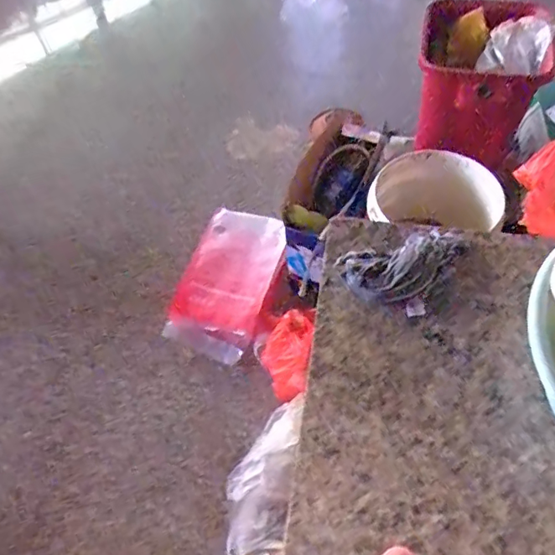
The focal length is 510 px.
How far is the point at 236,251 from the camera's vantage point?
4.857ft

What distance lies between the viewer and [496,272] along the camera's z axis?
578 millimetres

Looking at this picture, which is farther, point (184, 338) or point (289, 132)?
point (289, 132)

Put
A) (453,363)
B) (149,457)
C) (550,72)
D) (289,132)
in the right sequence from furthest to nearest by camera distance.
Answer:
1. (289,132)
2. (149,457)
3. (550,72)
4. (453,363)

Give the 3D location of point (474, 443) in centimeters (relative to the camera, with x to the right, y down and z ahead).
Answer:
(18.3, 15.5, 47.1)

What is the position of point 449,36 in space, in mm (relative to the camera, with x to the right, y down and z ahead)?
(387, -541, 1139)

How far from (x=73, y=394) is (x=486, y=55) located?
126.8 centimetres

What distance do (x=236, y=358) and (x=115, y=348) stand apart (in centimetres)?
32.8

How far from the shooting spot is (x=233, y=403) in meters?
1.262

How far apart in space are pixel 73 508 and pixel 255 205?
51.70 inches

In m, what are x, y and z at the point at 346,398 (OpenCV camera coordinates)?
(0.069, 0.120, 0.504)

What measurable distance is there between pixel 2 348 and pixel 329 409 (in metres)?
1.163

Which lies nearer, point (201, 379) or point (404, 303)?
point (404, 303)

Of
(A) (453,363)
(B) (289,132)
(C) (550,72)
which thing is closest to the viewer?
(A) (453,363)

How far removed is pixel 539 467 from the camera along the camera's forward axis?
457 mm

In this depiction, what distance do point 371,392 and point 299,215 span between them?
0.835 metres

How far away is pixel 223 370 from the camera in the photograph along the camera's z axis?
1313 mm

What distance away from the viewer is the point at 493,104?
1.092 m

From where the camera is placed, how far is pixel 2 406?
1.291 m

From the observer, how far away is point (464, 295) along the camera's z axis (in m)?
0.562

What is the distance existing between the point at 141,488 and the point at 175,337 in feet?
1.242

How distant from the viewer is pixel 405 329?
54.1 cm

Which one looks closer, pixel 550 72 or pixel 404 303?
pixel 404 303
